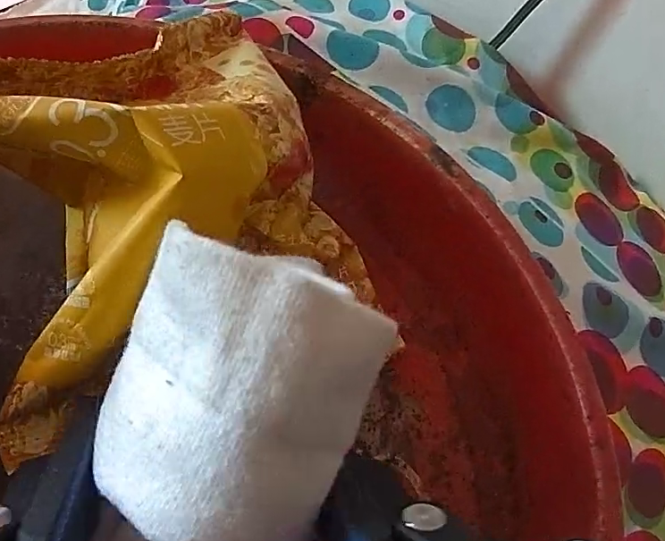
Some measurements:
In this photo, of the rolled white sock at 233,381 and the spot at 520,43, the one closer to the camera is the rolled white sock at 233,381.
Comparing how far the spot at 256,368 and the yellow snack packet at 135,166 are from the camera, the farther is the yellow snack packet at 135,166.
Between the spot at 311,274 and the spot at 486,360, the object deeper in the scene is the spot at 486,360.
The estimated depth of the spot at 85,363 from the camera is 95 mm.
